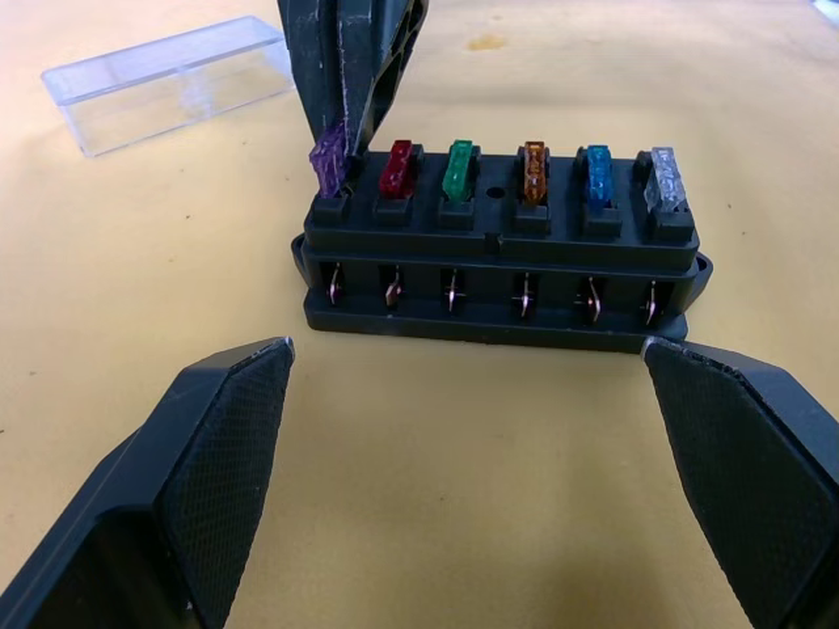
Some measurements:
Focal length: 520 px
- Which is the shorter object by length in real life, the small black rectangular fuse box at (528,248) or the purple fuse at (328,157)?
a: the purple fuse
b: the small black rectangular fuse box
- a
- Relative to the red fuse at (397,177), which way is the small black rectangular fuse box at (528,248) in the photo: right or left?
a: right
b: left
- a
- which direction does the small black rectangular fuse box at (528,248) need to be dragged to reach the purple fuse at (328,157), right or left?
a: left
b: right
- a
